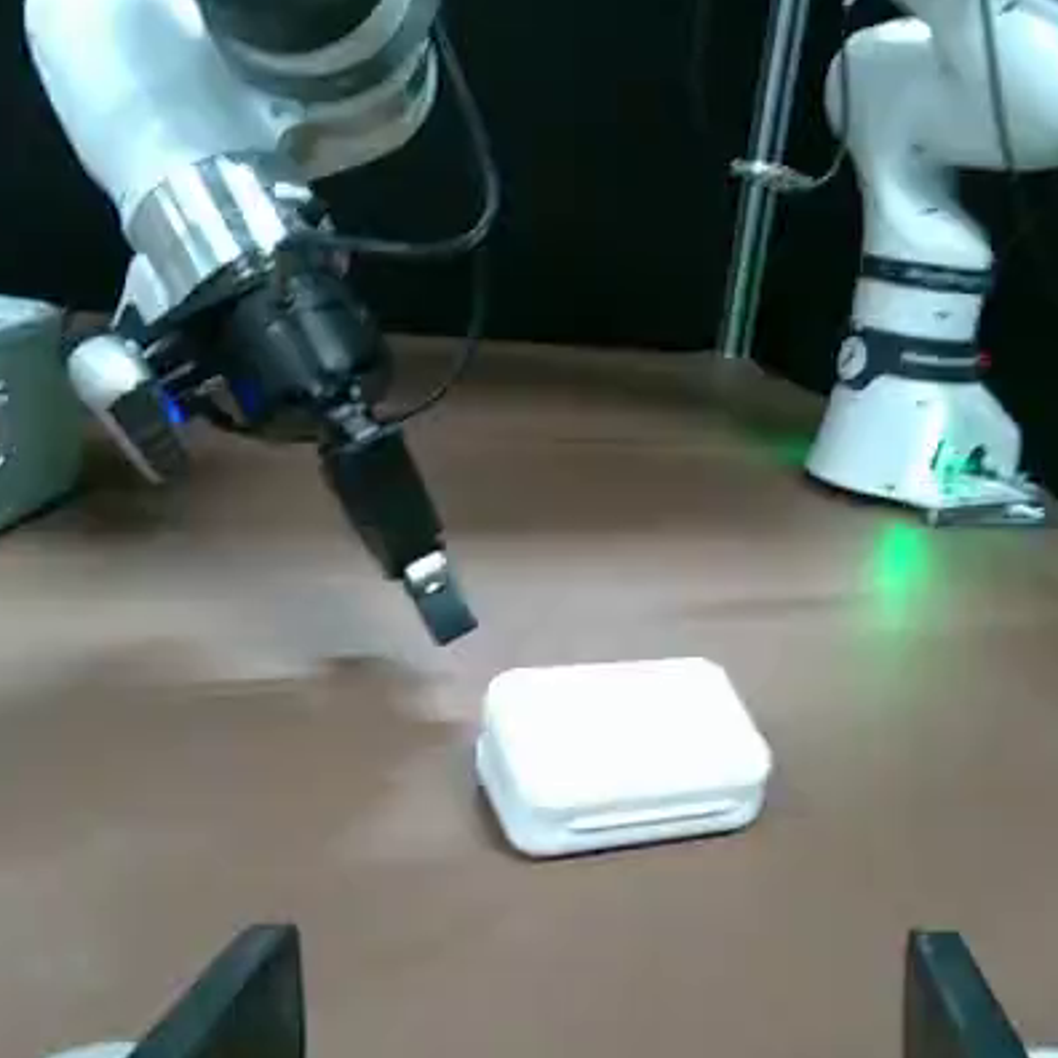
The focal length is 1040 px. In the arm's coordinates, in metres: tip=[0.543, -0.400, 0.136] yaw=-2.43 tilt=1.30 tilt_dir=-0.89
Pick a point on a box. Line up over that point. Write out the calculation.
Box: at (623, 749)
Spot straight below the gripper: below the image
Error right in the image ~ 0.001 m
Error up in the image ~ 0.230 m
Image right, in the arm's axes = (cos(yaw), sin(yaw)) = (cos(-2.43), sin(-2.43)) = (-0.757, -0.653)
Image up, in the arm's axes = (-sin(yaw), cos(yaw)) = (0.653, -0.757)
Move = error right * image right + error up * image up = 0.001 * (-0.757, -0.653) + 0.230 * (0.653, -0.757) = (0.149, -0.175) m
New position = tip + move = (0.543, -0.400) + (0.149, -0.175) = (0.692, -0.575) m
Length of the move = sqrt(0.149**2 + (-0.175)**2) = 0.230 m
Lined up before moving (within 0.02 m)? 0.230 >= 0.02, so no
